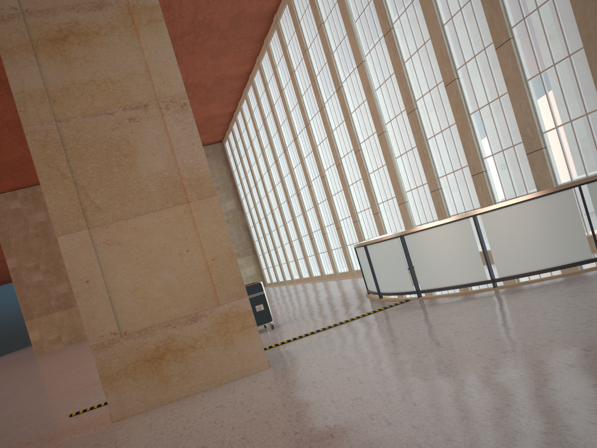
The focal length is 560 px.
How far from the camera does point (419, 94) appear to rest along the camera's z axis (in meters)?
23.6

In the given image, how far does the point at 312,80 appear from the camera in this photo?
112ft

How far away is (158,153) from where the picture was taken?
10922 millimetres

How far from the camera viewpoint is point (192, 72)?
4292 cm

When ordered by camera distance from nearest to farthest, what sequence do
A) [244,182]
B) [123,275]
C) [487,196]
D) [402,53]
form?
[123,275] → [487,196] → [402,53] → [244,182]

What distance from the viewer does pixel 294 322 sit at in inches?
678

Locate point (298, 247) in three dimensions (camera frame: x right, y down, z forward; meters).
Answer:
(-0.03, 1.99, 47.93)

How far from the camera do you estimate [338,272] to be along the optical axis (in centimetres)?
3941

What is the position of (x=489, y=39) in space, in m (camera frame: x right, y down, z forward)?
(6.23, -6.00, 18.71)

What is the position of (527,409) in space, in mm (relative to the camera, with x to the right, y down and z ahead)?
(2064, 1666, 4942)

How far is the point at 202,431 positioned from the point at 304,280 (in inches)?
1619

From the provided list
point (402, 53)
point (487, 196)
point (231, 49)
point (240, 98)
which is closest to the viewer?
point (487, 196)

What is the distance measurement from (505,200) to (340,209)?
54.5 ft

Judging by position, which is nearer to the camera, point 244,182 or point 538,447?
point 538,447

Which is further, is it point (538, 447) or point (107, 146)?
point (107, 146)

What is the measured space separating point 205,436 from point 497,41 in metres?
15.8

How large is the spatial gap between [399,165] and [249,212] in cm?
3733

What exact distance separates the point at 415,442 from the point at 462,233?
8.31m

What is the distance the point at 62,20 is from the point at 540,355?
9963mm

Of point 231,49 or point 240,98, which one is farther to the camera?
point 240,98

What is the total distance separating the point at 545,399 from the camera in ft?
16.6

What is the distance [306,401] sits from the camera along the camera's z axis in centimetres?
752

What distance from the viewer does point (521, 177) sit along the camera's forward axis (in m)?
18.9
